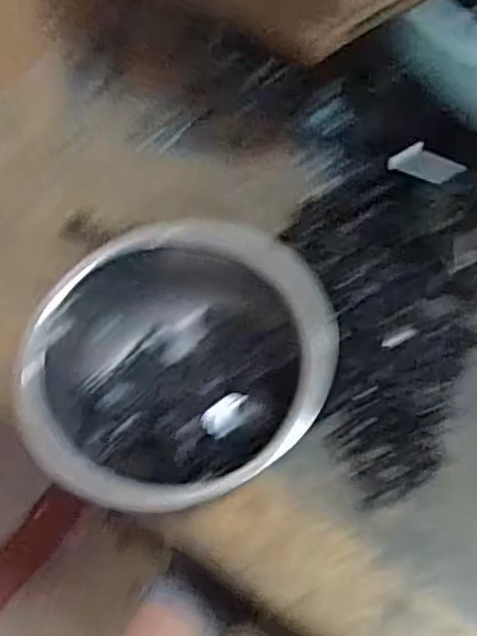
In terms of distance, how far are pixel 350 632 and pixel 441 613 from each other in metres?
0.052

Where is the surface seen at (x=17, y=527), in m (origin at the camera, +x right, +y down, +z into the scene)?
(-0.334, 0.319, 0.988)

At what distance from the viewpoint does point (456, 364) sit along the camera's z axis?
16.95 inches

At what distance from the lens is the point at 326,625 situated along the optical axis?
0.353 m

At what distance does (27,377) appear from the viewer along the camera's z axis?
1.269 ft

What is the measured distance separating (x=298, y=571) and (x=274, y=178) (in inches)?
12.62

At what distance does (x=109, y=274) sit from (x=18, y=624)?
34.11 inches

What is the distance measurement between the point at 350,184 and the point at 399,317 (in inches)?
5.54

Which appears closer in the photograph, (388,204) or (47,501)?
(388,204)

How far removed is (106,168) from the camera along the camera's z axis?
0.589 m

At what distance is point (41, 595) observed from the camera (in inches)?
42.41

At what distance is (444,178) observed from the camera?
0.504 meters

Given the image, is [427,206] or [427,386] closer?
[427,386]

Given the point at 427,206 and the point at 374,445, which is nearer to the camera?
the point at 374,445

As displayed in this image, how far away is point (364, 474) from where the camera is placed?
401 mm

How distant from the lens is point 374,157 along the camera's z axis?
0.544 meters

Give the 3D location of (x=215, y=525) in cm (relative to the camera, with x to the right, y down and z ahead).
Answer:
(-1.4, 12.7, 39.2)

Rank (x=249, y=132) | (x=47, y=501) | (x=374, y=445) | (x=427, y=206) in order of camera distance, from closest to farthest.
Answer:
(x=374, y=445), (x=427, y=206), (x=249, y=132), (x=47, y=501)

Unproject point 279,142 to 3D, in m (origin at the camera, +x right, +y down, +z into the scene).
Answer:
(0.035, -0.139, 0.574)

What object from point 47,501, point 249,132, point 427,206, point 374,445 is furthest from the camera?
point 47,501

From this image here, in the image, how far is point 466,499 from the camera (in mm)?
383

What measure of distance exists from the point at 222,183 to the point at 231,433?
24.0cm

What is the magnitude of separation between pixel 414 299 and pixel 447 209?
0.290 feet
